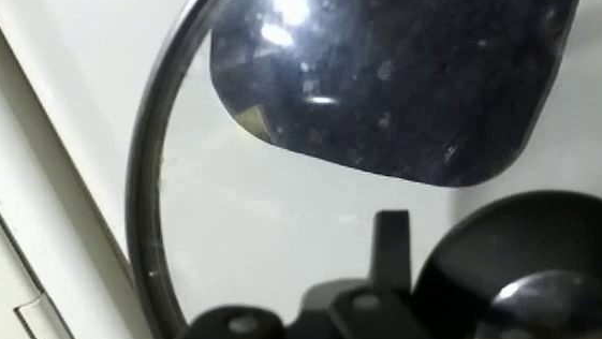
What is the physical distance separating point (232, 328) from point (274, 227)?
0.288 metres

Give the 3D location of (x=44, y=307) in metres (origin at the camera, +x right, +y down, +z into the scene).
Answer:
(-0.129, 0.070, 0.419)

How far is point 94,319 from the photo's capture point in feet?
1.401

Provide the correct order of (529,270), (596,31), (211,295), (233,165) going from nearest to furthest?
(529,270) < (596,31) < (233,165) < (211,295)

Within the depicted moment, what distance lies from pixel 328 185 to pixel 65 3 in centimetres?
14.5

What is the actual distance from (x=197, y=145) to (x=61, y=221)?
8.0 cm

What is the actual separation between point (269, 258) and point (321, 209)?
1.53 inches

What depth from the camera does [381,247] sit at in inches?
5.70

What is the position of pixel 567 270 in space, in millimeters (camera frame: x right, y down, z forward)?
(45, 17, 128)

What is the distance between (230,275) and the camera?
417mm

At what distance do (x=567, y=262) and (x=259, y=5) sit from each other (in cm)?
10.3

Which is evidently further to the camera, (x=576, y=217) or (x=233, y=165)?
(x=233, y=165)

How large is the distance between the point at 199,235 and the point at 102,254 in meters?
0.051

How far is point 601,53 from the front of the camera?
14.11 inches

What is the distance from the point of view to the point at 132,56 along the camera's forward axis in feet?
1.214

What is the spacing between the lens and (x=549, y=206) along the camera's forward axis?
0.450ft

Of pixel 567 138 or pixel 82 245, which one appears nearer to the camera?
pixel 567 138

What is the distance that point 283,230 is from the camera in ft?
1.325

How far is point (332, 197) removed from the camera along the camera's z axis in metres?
0.394

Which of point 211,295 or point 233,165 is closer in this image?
point 233,165

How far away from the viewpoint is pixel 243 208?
399 millimetres

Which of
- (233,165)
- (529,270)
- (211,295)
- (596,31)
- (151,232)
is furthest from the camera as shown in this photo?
(211,295)

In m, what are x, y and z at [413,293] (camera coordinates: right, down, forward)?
(0.020, 0.022, 0.140)
